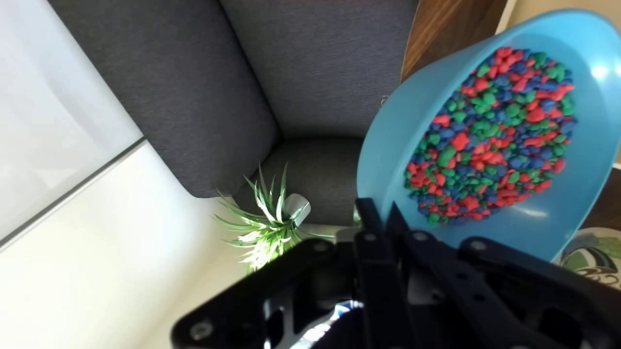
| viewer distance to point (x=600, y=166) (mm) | 202 |
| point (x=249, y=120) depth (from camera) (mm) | 1521 |
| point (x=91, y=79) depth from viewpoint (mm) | 1125 |
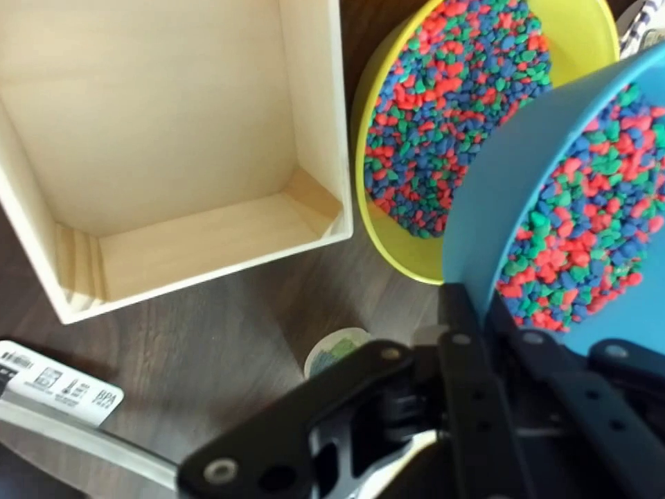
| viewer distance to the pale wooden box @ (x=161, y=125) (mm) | 248 |
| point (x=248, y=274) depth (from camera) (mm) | 315 |
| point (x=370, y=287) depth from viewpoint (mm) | 367 |
